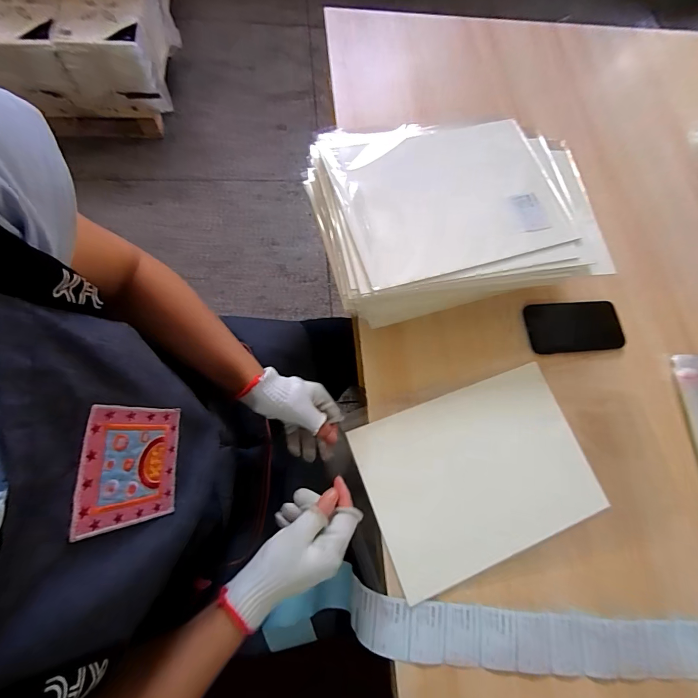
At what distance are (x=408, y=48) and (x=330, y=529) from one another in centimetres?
85.4

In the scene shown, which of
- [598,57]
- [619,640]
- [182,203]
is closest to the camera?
[619,640]

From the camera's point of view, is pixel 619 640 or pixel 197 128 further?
pixel 197 128

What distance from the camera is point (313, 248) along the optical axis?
4.584ft

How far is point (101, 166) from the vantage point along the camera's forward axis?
1379 millimetres

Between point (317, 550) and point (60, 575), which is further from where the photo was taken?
point (317, 550)

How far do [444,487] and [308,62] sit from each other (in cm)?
186.5

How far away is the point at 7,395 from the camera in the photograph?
17.9cm

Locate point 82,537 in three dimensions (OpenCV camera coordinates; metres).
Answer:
(-0.161, 0.114, 0.217)

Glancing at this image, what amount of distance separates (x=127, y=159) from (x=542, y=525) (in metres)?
1.785

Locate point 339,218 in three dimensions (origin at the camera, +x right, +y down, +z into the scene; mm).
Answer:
(-12, -158, 437)

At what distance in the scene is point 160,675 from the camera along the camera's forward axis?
307 mm

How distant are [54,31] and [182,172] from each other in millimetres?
493

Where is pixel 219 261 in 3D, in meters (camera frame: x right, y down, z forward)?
(-0.491, -0.332, 1.361)

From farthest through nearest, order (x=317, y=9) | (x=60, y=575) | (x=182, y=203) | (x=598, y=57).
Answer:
(x=317, y=9), (x=182, y=203), (x=598, y=57), (x=60, y=575)

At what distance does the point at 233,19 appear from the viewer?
1579 millimetres

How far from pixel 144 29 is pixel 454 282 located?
1544 millimetres

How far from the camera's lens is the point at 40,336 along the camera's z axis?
0.654 ft

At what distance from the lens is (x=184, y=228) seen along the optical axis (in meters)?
1.391

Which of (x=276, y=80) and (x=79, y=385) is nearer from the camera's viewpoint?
(x=79, y=385)

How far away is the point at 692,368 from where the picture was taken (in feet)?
1.715

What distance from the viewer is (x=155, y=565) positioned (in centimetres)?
26.2

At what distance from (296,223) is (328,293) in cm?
31.2
